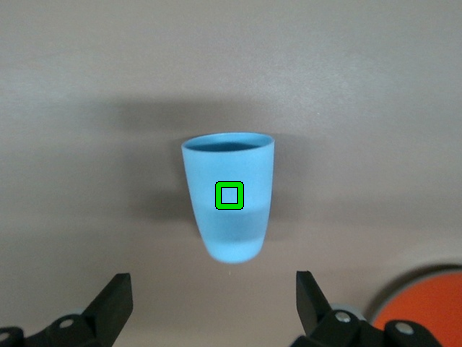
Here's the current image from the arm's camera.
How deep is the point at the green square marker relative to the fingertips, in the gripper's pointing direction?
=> 0.059 meters
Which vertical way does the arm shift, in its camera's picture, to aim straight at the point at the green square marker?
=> up
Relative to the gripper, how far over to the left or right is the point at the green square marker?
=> right: 0.009 meters
